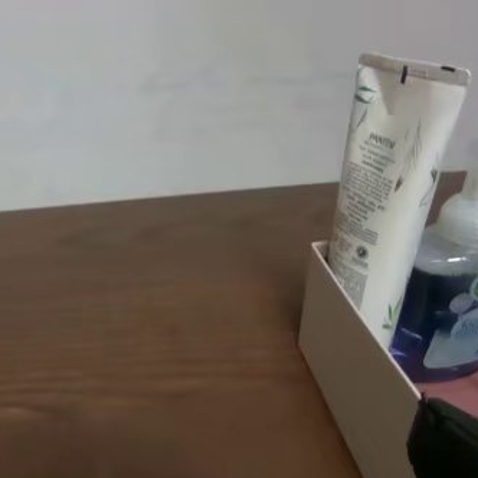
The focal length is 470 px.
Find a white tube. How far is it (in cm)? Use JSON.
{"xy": [409, 95], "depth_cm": 23.4}
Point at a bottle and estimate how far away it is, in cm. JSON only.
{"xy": [470, 272], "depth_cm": 27.8}
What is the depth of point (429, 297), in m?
0.288
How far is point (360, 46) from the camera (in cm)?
56.0
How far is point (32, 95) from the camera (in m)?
0.536
